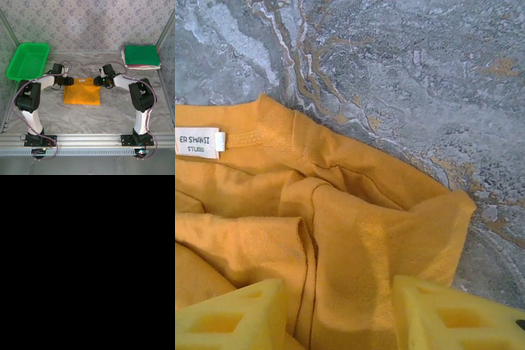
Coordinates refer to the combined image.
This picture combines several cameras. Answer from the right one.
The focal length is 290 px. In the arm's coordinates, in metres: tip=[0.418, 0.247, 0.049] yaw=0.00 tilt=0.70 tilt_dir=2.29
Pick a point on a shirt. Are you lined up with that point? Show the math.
Shirt: at (380, 240)
Spot straight below the gripper: (343, 288)
Gap right in the picture ≈ 0.013 m
Gap up in the picture ≈ 0.016 m
Picture right, in the arm's axes = (cos(yaw), sin(yaw)) = (cos(0.00), sin(0.00)) = (1.000, 0.000)
Picture up, in the arm's axes = (-sin(yaw), cos(yaw)) = (0.000, 1.000)
Move = gap right × picture right + gap up × picture up = 0.013 × (1.000, 0.000) + 0.016 × (0.000, 1.000) = (0.013, 0.016) m
Goal = tip + move = (0.418, 0.247) + (0.013, 0.016) = (0.431, 0.263) m
Distance to move = √(0.013² + 0.016²) = 0.021 m
Lined up (within 0.02 m)? 0.021 ≥ 0.02, so no
